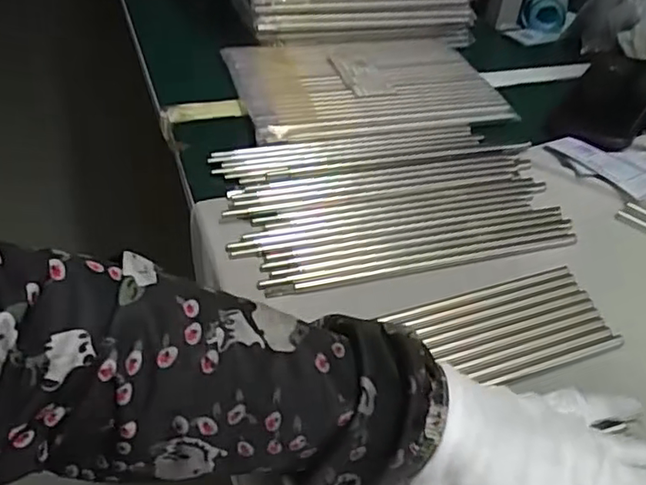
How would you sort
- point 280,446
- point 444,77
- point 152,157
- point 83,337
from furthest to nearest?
1. point 152,157
2. point 444,77
3. point 280,446
4. point 83,337

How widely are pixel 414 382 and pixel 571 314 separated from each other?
7.52 inches

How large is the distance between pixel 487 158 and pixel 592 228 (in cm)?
10.5

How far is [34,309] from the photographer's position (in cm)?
22.1

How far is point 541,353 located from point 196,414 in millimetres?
229

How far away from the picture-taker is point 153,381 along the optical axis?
0.23 m

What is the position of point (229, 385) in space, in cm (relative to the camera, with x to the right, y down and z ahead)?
(-3.8, 5.8, 24.4)

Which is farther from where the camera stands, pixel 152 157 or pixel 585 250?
pixel 152 157

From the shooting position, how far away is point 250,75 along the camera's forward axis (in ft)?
2.00

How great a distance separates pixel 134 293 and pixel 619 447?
244 millimetres

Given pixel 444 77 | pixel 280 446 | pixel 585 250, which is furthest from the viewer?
pixel 444 77

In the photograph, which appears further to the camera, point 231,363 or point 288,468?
point 288,468

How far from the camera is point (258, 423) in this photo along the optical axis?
250 millimetres

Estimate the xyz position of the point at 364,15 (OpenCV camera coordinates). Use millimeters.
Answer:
(46, -254, 687)

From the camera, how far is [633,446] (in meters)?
0.30

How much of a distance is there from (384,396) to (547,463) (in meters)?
0.09

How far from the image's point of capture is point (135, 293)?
23.8cm

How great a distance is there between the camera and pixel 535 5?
0.78m

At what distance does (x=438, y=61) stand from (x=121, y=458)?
1.797 ft

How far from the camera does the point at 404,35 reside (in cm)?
70.7

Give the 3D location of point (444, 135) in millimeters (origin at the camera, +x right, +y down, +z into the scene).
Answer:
(112, -98, 563)

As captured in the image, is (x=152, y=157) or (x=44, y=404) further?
(x=152, y=157)

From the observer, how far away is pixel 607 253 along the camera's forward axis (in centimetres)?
45.1
